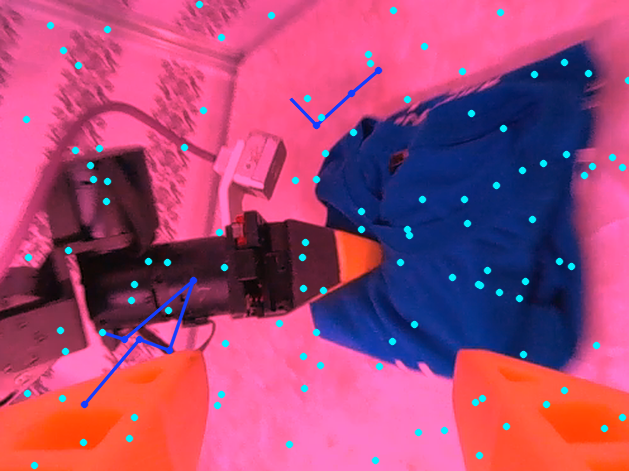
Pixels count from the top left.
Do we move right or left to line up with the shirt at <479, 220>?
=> right
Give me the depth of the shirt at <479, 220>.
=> 25.9 centimetres
